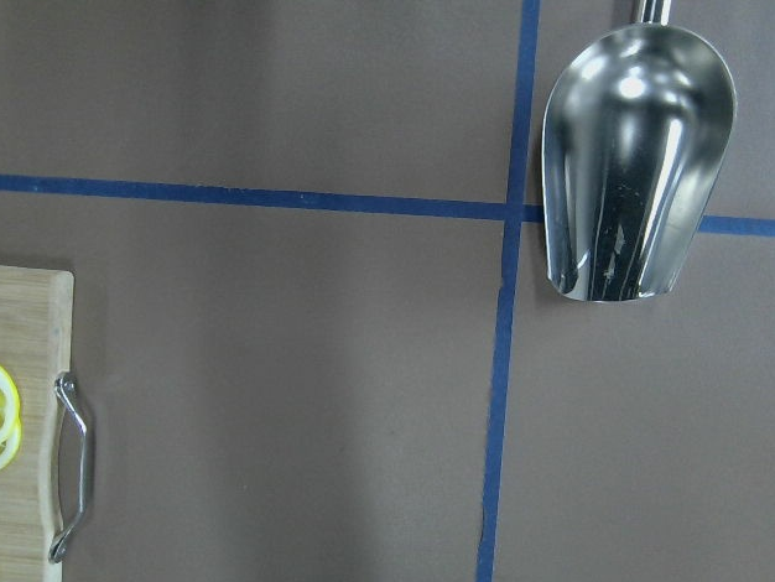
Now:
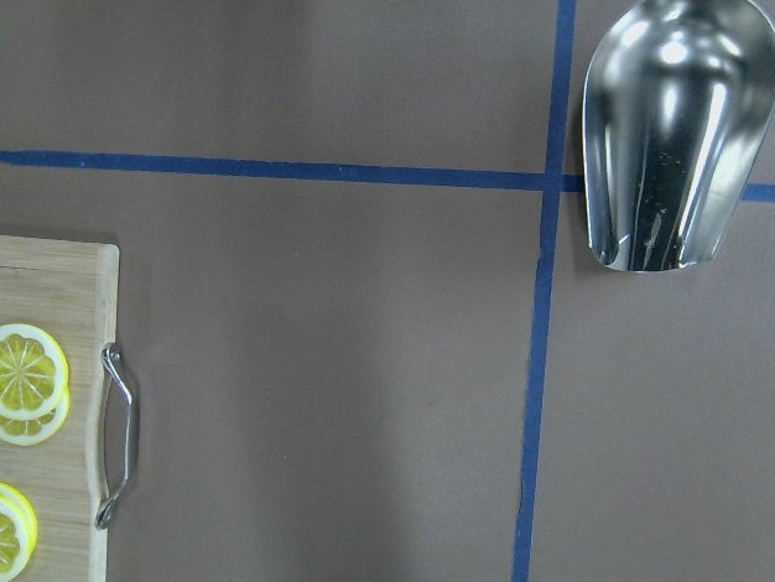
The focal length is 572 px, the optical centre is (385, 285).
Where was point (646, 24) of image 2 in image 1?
[605, 59]
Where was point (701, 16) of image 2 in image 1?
[658, 53]
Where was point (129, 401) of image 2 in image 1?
[84, 432]
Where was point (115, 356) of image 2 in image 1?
[69, 386]
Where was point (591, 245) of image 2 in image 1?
[550, 275]
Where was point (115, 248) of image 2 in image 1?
[69, 275]
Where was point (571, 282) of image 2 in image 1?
[532, 312]
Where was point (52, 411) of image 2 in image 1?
[3, 444]
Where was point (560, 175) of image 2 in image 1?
[521, 205]
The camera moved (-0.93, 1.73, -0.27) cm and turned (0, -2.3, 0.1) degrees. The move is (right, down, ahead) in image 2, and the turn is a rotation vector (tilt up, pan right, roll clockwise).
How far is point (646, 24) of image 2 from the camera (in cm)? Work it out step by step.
In image 1: (605, 59)
Lens distortion: small
With the camera's turn undone = (605, 59) rotated by (0, 2.3, -0.1) degrees = (631, 55)
Parallax in y = 55 - 24 = 31 px
Pixels from centre = 55 - 285 = -230 px
Depth = (focal length * move down - pixels from centre * move ahead) / parallax = (572 * 1.73 - (-230) * (-0.27)) / 31 = (989.56 - 62.1) / 31 = 927.46 / 31 = 29.9 cm
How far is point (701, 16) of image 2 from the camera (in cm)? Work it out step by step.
In image 1: (658, 53)
Lens distortion: small
With the camera's turn undone = (658, 53) rotated by (0, 2.3, -0.1) degrees = (686, 48)
Parallax in y = 48 - 16 = 32 px
Pixels from centre = 48 - 285 = -237 px
Depth = (focal length * move down - pixels from centre * move ahead) / parallax = (572 * 1.73 - (-237) * (-0.27)) / 32 = (989.56 - 63.99) / 32 = 925.57 / 32 = 28.9 cm
